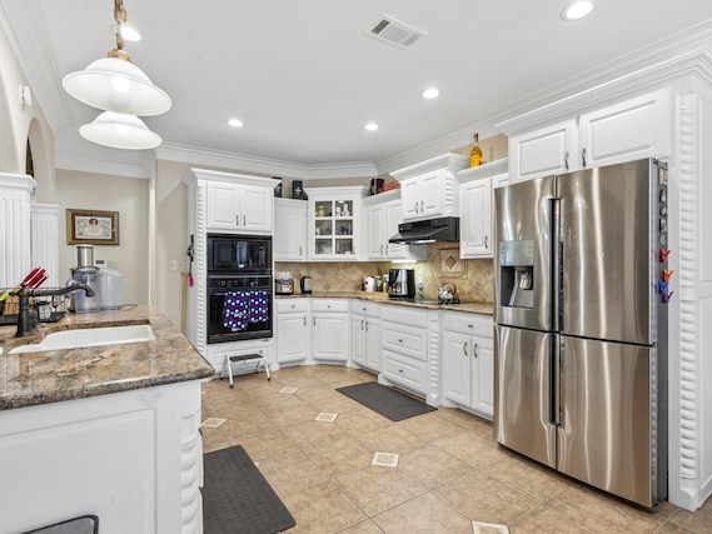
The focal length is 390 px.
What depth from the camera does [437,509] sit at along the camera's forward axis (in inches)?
79.3

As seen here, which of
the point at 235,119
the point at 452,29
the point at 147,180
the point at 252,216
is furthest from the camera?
the point at 147,180

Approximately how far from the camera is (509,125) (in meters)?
2.75

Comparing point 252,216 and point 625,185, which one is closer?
point 625,185

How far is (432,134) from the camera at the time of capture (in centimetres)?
425

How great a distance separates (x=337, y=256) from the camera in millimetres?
5126

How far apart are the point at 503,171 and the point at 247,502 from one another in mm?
3026

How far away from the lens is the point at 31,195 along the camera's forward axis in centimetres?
290

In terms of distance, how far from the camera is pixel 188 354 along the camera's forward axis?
138 centimetres

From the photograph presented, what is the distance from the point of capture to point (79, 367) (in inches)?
47.8

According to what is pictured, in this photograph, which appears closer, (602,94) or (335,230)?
(602,94)

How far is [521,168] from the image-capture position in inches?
107

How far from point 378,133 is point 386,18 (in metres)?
1.96

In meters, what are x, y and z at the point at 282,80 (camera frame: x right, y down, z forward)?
(-0.58, -1.45, 3.04)

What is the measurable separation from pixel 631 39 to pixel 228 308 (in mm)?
4132

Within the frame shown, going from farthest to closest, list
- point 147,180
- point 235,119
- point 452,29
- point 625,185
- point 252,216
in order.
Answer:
point 147,180
point 252,216
point 235,119
point 452,29
point 625,185

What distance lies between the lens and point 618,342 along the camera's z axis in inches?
80.5

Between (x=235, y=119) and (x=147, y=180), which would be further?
(x=147, y=180)

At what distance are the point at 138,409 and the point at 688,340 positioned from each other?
2497 millimetres

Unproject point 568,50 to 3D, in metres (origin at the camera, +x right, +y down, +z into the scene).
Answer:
(1.42, -1.44, 2.59)

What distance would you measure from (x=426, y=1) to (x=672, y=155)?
5.08 feet

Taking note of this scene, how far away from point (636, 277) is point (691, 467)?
3.32 feet

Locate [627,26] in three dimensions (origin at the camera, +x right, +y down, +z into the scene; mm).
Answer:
(1627, -1440, 2329)
